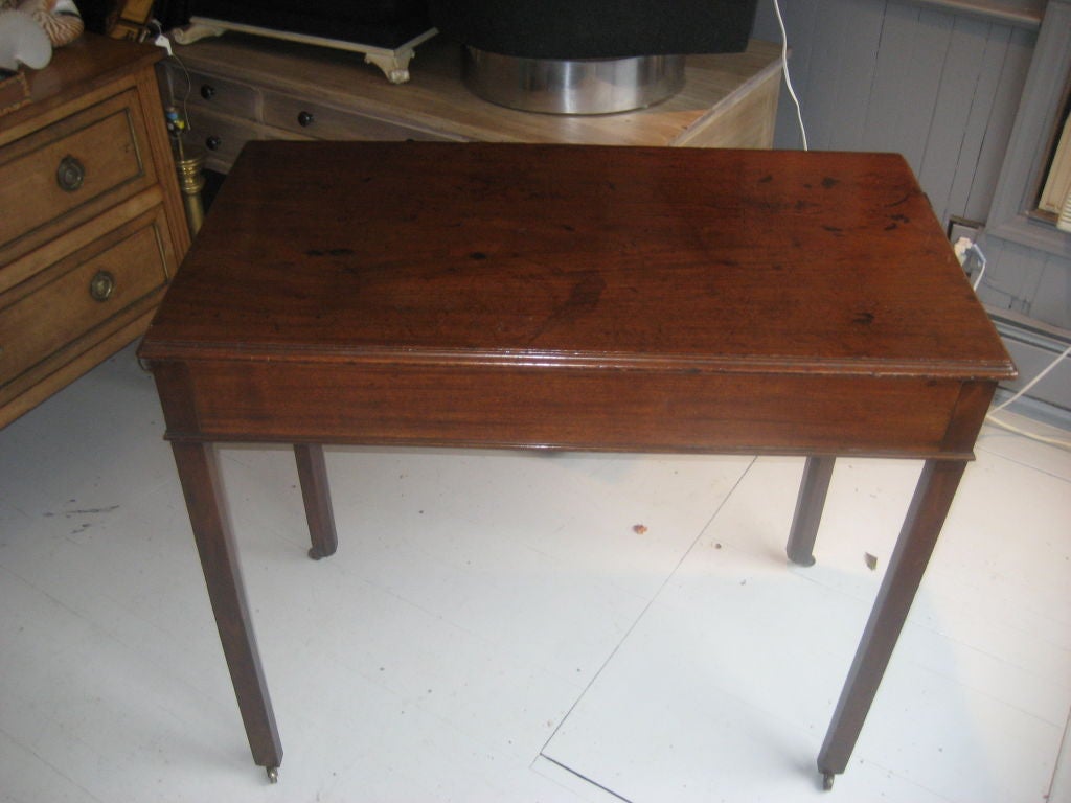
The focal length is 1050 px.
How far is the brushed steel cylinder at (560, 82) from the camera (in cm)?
155.0
